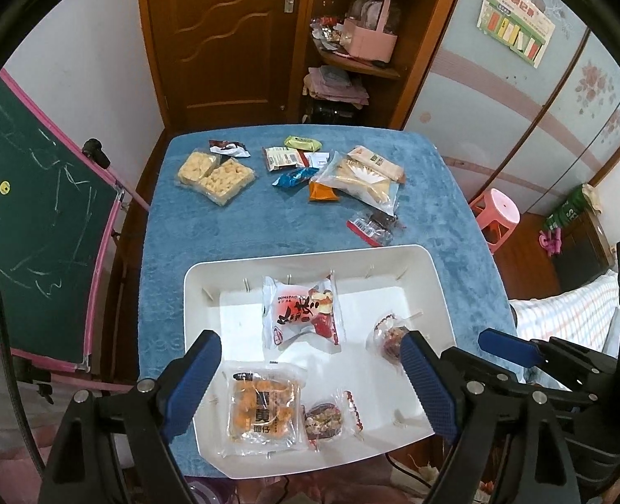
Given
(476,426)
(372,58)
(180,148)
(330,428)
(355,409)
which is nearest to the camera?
(476,426)

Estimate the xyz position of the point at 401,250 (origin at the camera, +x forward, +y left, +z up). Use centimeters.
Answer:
(33.3, -12.5, 0.3)

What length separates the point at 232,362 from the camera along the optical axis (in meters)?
0.306

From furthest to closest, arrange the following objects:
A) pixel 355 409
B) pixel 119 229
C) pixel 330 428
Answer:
pixel 119 229 → pixel 355 409 → pixel 330 428

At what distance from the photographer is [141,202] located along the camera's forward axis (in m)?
0.661

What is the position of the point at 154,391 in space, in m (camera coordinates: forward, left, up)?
(0.067, 0.055, -0.048)

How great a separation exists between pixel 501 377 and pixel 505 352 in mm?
69

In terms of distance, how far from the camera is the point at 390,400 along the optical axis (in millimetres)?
303

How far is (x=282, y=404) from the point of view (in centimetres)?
26.1

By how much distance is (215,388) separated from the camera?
27.8cm

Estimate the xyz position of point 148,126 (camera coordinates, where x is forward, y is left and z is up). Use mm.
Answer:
(1171, 965, 773)

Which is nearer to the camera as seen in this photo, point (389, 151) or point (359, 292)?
point (359, 292)

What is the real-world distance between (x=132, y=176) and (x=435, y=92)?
150.0 centimetres

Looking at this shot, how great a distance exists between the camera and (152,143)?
1.281 m

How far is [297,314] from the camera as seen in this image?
0.292 meters

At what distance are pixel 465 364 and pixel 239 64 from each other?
163.6 cm

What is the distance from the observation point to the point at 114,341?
32.72 inches

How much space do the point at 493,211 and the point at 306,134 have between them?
1160 millimetres

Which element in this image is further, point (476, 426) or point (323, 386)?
point (323, 386)

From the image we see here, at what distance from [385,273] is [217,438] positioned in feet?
1.090

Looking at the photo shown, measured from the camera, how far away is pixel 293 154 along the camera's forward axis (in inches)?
18.97

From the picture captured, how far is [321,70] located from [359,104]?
0.304 meters

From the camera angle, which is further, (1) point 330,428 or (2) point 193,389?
(1) point 330,428
